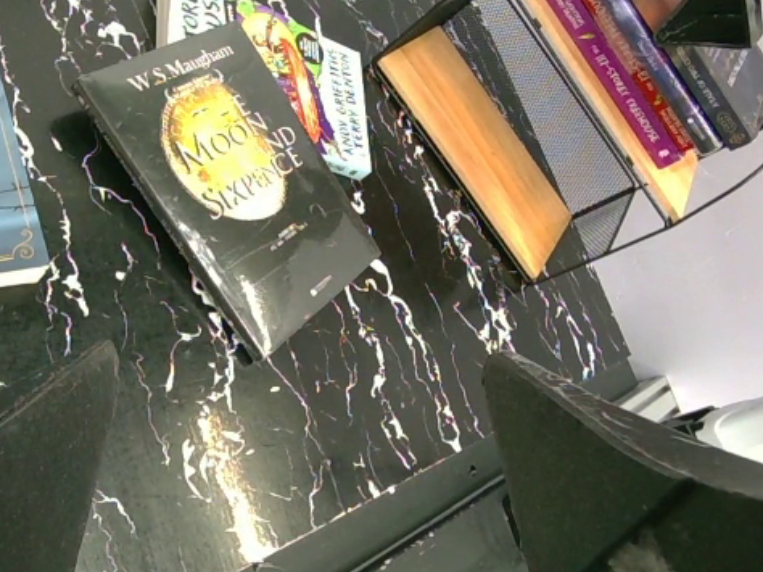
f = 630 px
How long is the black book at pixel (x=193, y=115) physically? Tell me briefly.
The longest visible dimension of the black book at pixel (x=193, y=115) is 21.4 centimeters.
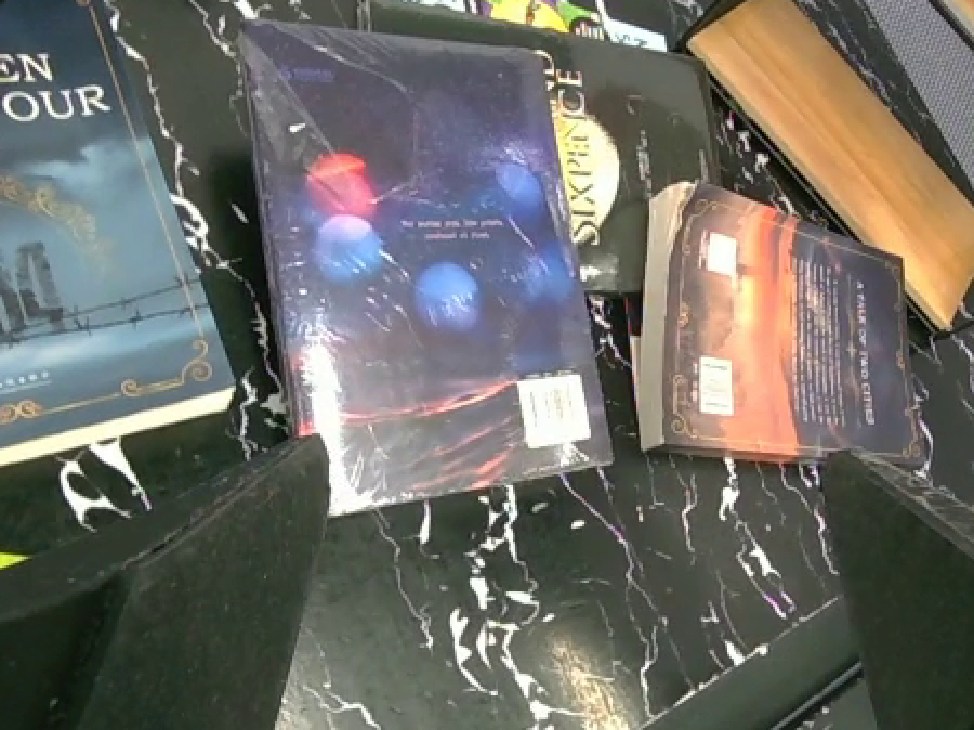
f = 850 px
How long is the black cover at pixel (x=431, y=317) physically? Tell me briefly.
The longest visible dimension of the black cover at pixel (x=431, y=317) is 21.4 centimeters.
